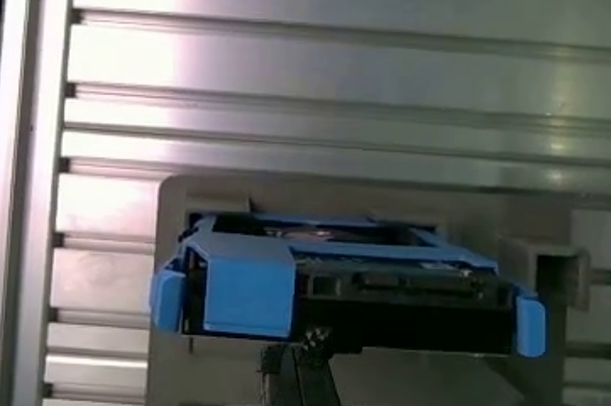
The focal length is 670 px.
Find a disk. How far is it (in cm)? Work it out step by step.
Position in the image: (347, 281)
Endpoints: (156, 272), (541, 300)
Size in pixels = sqrt((541 - 156)**2 + (300 - 272)**2) = 386 px
True size ~ 11.4 cm
Depth = focal length * true size / size in pixels = 670 * 11.4 / 386 = 19.8 cm
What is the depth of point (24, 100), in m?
0.356
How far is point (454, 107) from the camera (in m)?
0.361
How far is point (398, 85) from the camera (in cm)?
36.0
